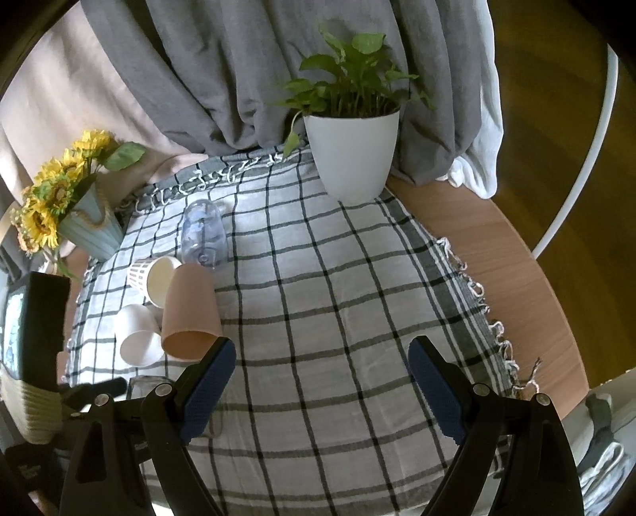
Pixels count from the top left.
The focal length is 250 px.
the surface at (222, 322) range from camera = 278 millimetres.
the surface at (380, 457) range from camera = 172 millimetres.
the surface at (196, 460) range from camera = 177 millimetres.
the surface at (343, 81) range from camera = 249 millimetres.
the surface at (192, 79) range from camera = 290 millimetres.
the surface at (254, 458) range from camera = 181 millimetres.
